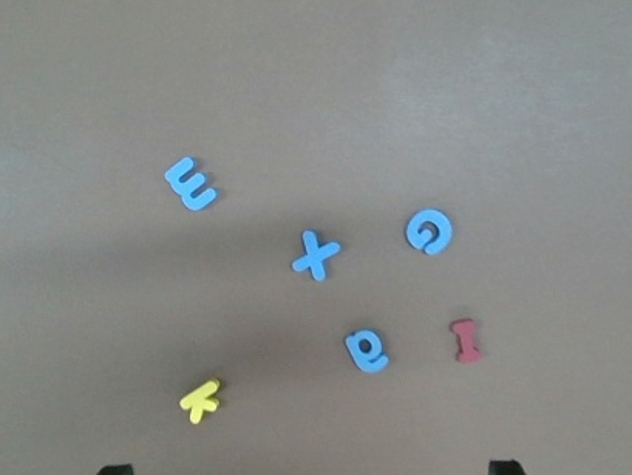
the spot at (x=441, y=429) depth from viewpoint (centimeters)	45.5
the spot at (x=362, y=3) observed depth (centimeters)	42.6
the spot at (x=538, y=389) / the spot at (x=2, y=62) distance (centimeters)	46.9
real distance the spot at (x=156, y=260) to the spot at (x=441, y=429) (centimeters)	25.4
the spot at (x=362, y=3)–the spot at (x=277, y=152) distance (centimeters)	12.1
camera-to-spot at (x=156, y=260) distance (centimeters)	46.2
the spot at (x=277, y=152) camera range (centimeters)	44.4
the spot at (x=2, y=62) distance from lens (centimeters)	45.6
